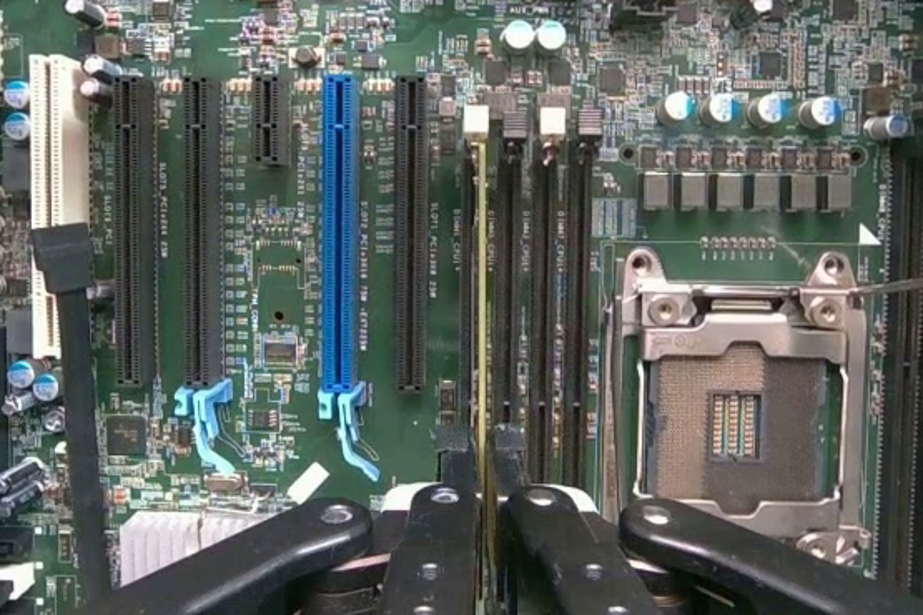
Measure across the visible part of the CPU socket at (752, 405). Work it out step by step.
Physical span ≈ 7.3 cm
Endpoints: (615, 402), (863, 408)
Apparent span = √((863 − 615)² + (408 − 402)²) = 248 px
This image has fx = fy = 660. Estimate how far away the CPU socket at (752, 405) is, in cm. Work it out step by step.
Depth = focal length × physical span ÷ apparent span = 660 × 7.3 ÷ 248 = 19.4 cm
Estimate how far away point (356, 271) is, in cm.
19.1
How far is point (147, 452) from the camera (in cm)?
19.9
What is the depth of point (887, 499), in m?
0.192
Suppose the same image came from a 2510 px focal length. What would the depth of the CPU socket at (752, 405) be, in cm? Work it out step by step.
Depth = focal length × physical span ÷ apparent span = 2510 × 7.3 ÷ 248 = 73.9 cm
